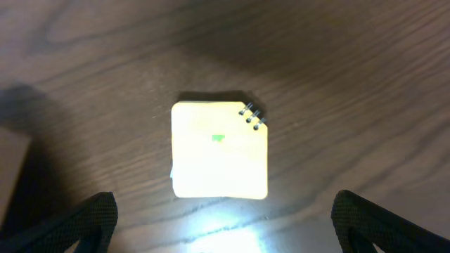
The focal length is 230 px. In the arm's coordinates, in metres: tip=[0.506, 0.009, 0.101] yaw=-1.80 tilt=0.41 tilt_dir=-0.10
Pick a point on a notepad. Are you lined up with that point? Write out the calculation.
Notepad: pixel (219, 131)
Spot straight below the gripper: (229, 165)
Offset right in the picture ≈ -0.009 m
Offset up in the picture ≈ 0.028 m
Picture right, in the arm's axes = (cos(yaw), sin(yaw)) = (cos(-1.80), sin(-1.80)) = (-0.227, -0.974)
Picture up, in the arm's axes = (-sin(yaw), cos(yaw)) = (0.974, -0.227)
Move = offset right * picture right + offset up * picture up = -0.009 * (-0.227, -0.974) + 0.028 * (0.974, -0.227) = (0.029, 0.002) m
Target = tip + move = (0.506, 0.009) + (0.029, 0.002) = (0.535, 0.011) m
Length of the move = sqrt(0.029^2 + 0.002^2) = 0.029 m
Lined up (within 0.02 m)? 0.029 >= 0.02, so no
